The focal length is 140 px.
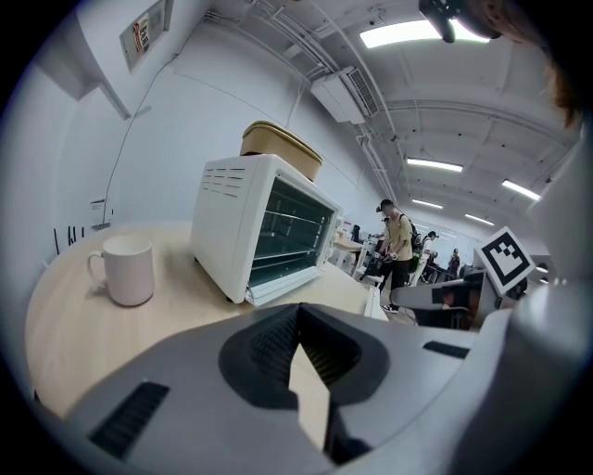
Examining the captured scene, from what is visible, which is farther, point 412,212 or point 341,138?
point 412,212

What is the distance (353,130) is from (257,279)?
150.56 inches

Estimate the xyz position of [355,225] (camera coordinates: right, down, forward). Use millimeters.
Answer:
(1791, -366, 4110)

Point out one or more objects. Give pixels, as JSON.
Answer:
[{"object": "oven", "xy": [264, 227]}]

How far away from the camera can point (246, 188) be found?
0.198 meters

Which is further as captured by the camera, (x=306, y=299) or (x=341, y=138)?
(x=341, y=138)

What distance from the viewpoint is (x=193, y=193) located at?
4.286 feet

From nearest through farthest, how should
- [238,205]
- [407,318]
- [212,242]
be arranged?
[238,205]
[212,242]
[407,318]

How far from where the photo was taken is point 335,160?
104.74 inches

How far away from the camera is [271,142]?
196mm

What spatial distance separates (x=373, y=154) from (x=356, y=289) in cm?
339.0

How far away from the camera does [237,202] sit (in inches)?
8.22

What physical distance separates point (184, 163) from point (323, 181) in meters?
2.284

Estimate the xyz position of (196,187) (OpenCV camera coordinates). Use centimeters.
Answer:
(-111.5, -55.6, 131.2)

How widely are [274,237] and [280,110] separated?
2074 mm

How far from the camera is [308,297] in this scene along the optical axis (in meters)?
0.349

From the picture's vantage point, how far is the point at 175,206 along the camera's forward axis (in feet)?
4.013

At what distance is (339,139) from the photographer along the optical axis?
8.296ft
